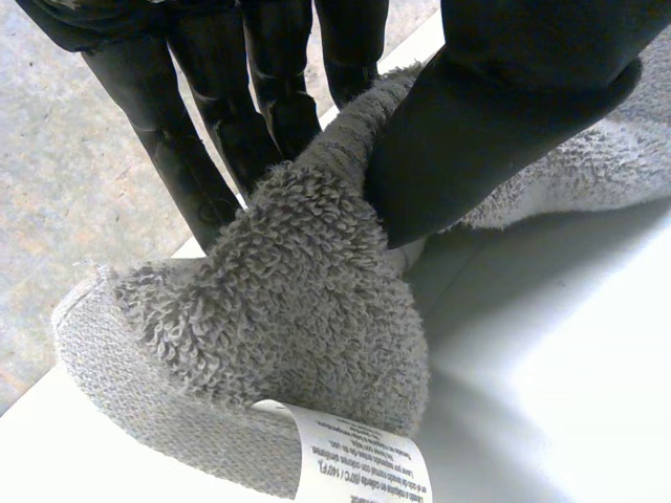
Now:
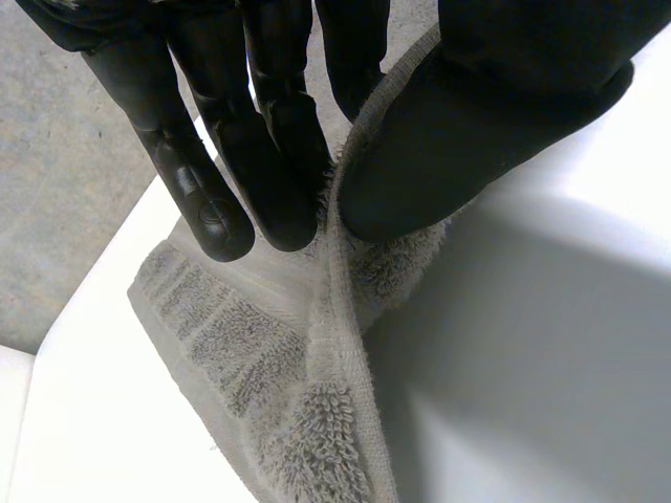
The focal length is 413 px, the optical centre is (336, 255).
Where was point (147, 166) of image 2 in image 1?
[155, 254]
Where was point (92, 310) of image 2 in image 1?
[64, 405]
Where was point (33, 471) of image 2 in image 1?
out of view
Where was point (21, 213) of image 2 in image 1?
[14, 285]
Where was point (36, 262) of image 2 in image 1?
[13, 338]
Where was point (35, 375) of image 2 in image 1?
out of view
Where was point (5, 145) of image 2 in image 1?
[21, 217]
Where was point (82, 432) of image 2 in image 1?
out of view
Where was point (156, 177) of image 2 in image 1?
hidden
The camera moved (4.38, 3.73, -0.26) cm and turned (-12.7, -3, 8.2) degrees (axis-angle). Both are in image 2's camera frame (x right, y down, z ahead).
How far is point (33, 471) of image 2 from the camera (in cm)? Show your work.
Match in image 1: out of view, so can't triangulate
Depth by eye ≈ 41.6 cm
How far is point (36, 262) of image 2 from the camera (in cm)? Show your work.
Match in image 1: (13, 338)
Lens distortion: small
Corrected for the turn = (13, 338) rotated by (12.7, 3, -8.2) degrees = (63, 285)
Disparity in x = 63 − 36 = 27 px
Pixels from centre = 63 − 336 = -273 px
Depth = (focal length × move right − pixels from centre × move ahead) ÷ disparity = (413 × 4.38 − (-273) × (-0.26)) ÷ 27 = (1808.94 − 70.98) ÷ 27 = 1737.96 ÷ 27 = 64.4 cm
